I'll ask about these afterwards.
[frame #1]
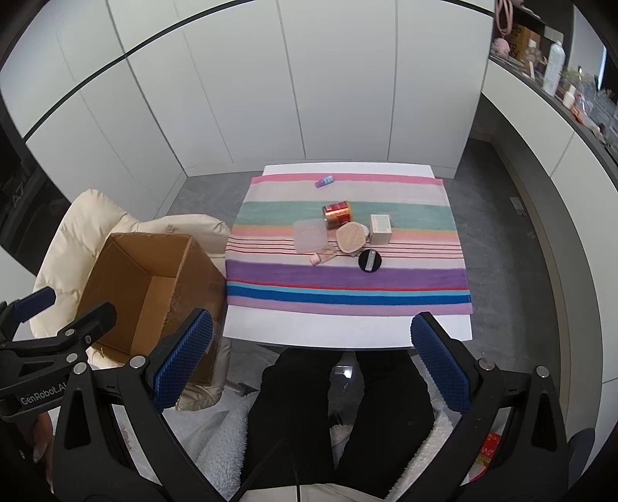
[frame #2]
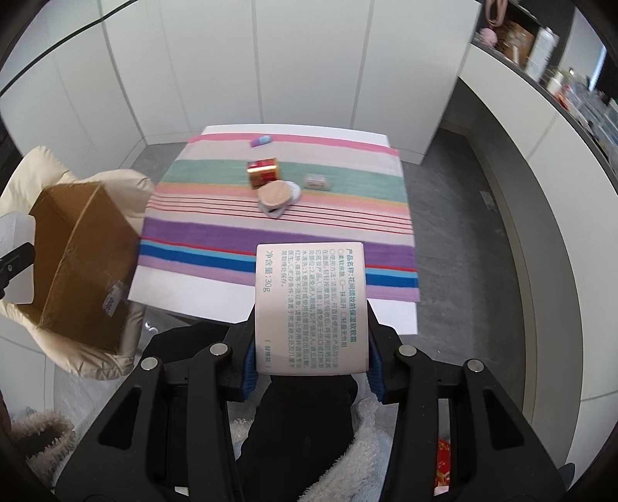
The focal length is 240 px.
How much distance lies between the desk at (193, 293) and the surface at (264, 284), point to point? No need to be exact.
36 cm.
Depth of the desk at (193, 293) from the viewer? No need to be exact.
38 cm.
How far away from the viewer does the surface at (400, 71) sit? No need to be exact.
79 cm.
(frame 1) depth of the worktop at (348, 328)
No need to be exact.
46 cm.
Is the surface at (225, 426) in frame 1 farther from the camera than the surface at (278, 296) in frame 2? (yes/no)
Yes.
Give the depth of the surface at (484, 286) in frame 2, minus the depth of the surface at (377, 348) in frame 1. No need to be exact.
46 cm.
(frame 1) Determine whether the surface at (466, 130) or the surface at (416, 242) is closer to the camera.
The surface at (416, 242).
